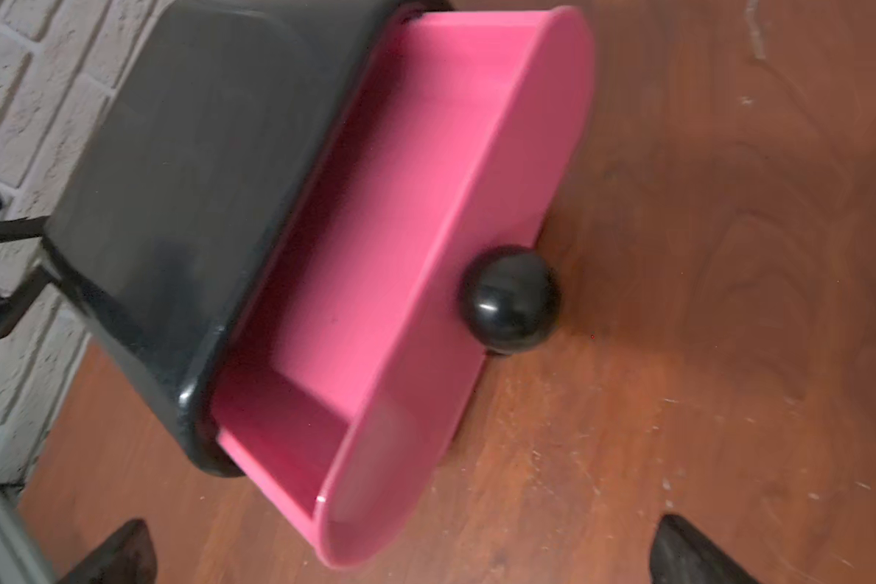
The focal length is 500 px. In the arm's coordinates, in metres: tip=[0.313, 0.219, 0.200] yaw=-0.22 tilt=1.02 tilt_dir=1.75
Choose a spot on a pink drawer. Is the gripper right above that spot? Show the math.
Pink drawer: pixel (411, 198)
Where the gripper would land: (613, 530)
Error right in the image ~ -0.031 m
Error up in the image ~ 0.111 m
Image right, in the arm's axes = (cos(yaw), sin(yaw)) = (cos(-0.22), sin(-0.22)) = (0.976, -0.218)
Image up, in the arm's axes = (-sin(yaw), cos(yaw)) = (0.218, 0.976)
Move = error right * image right + error up * image up = -0.031 * (0.976, -0.218) + 0.111 * (0.218, 0.976) = (-0.006, 0.115) m
Target = tip + move = (0.313, 0.219) + (-0.006, 0.115) = (0.307, 0.334) m
Length of the move = sqrt((-0.006)**2 + 0.115**2) = 0.115 m
Lined up (within 0.02 m)? 0.115 >= 0.02, so no
